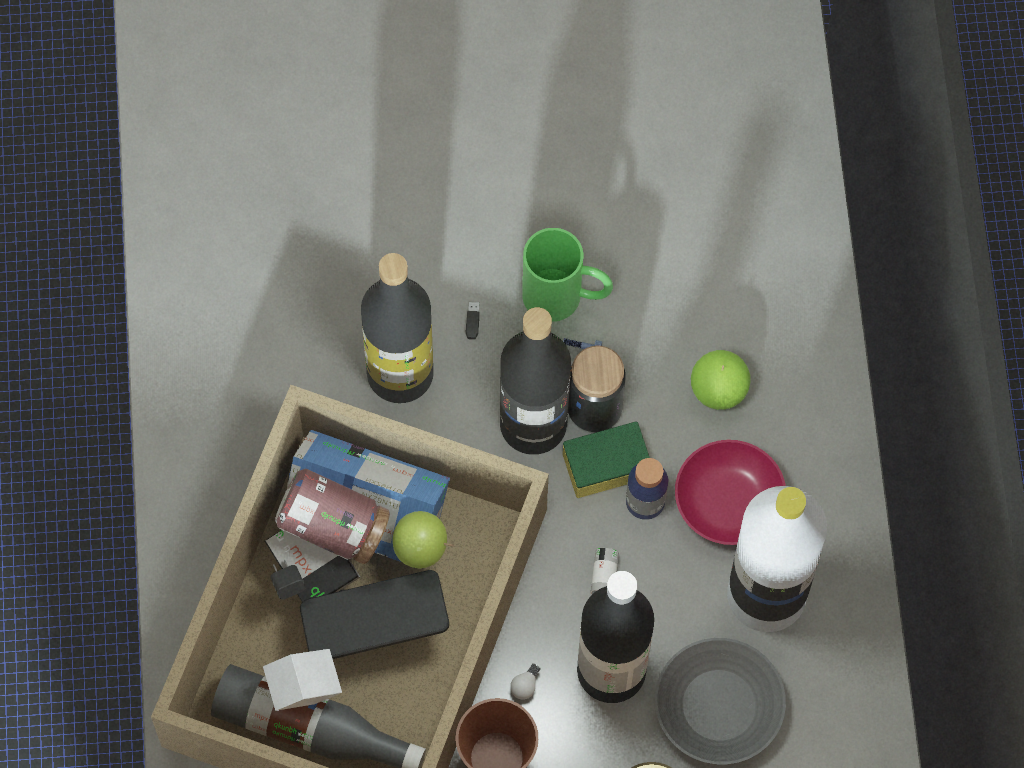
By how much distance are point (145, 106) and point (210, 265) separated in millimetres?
219

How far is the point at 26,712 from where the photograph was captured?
13.899ft

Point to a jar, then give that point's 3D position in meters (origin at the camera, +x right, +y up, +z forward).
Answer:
(596, 388), at (0.092, -0.005, 3.544)

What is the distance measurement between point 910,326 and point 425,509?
777mm

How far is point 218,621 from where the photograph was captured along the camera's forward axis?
3.519 metres

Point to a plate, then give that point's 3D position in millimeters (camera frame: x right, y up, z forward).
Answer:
[720, 701], at (227, -346, 3534)

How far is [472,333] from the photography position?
368.5 centimetres

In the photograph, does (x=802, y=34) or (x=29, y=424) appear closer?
(x=802, y=34)

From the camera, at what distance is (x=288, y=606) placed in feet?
11.718

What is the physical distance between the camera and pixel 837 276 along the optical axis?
3.725 metres

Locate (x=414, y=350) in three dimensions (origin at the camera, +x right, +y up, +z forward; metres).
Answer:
(-0.106, 0.036, 3.530)

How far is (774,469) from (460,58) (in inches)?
24.90

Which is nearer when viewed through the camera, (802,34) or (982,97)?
(802,34)

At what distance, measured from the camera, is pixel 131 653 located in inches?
167.98

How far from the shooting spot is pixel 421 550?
3466 mm

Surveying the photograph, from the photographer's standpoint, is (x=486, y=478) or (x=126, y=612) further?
(x=126, y=612)

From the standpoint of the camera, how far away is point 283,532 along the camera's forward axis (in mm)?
3527

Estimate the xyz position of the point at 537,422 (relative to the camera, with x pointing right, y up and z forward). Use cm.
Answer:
(2.8, -4.2, 354.7)

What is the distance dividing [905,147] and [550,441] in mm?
635
